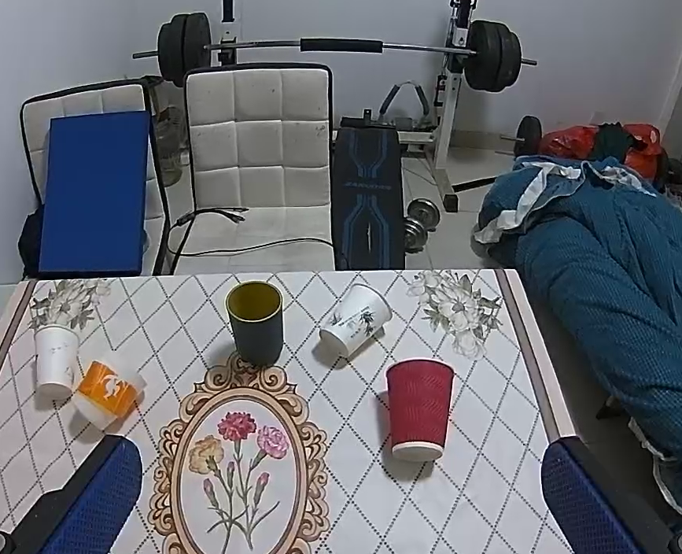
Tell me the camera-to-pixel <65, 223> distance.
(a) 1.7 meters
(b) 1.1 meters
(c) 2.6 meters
(b)
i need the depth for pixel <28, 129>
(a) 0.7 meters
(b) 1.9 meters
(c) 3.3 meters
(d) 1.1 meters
(d)
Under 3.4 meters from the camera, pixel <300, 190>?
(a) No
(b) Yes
(b)
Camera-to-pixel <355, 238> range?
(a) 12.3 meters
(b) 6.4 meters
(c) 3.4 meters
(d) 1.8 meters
(d)
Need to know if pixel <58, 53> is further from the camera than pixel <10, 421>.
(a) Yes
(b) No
(a)
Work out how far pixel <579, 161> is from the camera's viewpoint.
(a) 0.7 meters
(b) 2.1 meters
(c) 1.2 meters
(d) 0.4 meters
(b)
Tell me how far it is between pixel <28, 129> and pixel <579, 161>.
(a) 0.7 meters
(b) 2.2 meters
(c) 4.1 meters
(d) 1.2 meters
(b)
